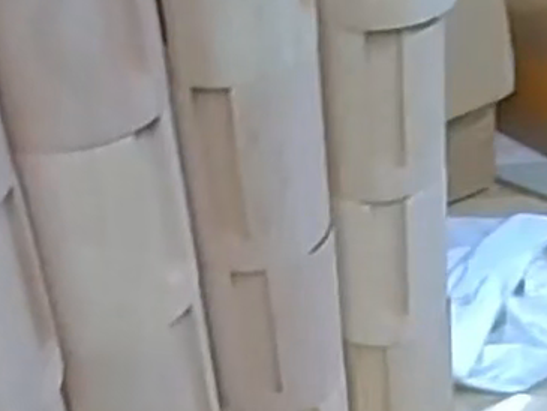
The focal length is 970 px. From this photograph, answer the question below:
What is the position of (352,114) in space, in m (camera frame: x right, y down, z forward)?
(0.040, -0.045, 0.486)

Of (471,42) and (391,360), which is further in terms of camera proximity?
(471,42)

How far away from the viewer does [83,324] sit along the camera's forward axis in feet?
1.428

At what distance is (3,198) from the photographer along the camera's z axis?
367 millimetres

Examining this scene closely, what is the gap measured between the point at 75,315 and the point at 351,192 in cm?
15.9

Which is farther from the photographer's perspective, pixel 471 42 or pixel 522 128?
pixel 522 128

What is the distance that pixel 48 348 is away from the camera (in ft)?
1.365

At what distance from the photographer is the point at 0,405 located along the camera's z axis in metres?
0.388

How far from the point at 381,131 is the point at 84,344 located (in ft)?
0.589

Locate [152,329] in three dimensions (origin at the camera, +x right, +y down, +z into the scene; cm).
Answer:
(-5.5, 5.6, 44.6)

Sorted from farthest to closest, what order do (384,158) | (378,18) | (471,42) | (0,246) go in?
(471,42)
(384,158)
(378,18)
(0,246)

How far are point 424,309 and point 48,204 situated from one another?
255 mm

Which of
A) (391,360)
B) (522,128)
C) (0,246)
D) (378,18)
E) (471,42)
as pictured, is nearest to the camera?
(0,246)

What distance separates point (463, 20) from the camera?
0.751 meters

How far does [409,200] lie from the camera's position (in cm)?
51.6

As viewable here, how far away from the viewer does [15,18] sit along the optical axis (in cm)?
35.5

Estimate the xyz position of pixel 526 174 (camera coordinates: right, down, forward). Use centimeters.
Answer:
(21.9, -2.7, 83.9)

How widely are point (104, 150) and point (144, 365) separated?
115 millimetres

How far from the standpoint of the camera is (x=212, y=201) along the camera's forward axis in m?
0.456

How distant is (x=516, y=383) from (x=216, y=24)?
369 mm

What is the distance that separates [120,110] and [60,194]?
0.044m

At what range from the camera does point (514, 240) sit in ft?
2.527
